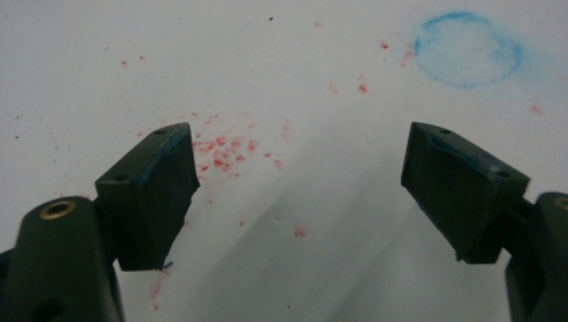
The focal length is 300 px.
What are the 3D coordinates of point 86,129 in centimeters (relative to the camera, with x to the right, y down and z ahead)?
(-11.1, -1.8, 16.3)

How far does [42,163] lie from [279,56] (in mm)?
141

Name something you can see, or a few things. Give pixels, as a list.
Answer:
- blue ring stain [466,50]

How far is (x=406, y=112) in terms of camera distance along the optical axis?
132 mm

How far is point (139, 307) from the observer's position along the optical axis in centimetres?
11.5

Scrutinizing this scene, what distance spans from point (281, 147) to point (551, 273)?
9.9 cm

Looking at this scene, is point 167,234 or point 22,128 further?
point 22,128

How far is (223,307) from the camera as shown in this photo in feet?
0.358

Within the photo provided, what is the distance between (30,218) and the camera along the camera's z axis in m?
0.066

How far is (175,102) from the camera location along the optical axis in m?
0.160

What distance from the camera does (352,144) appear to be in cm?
12.9

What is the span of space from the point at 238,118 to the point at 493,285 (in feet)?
0.401

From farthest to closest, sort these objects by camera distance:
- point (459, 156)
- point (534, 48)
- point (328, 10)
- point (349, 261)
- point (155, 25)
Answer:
point (155, 25) > point (328, 10) > point (534, 48) > point (349, 261) > point (459, 156)

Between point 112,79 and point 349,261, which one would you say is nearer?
point 349,261

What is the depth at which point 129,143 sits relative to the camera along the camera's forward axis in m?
0.152

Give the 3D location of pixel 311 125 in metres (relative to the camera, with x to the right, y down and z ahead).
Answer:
(0.013, -0.016, 0.137)

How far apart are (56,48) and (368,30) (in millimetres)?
212

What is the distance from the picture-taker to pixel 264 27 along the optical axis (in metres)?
0.174
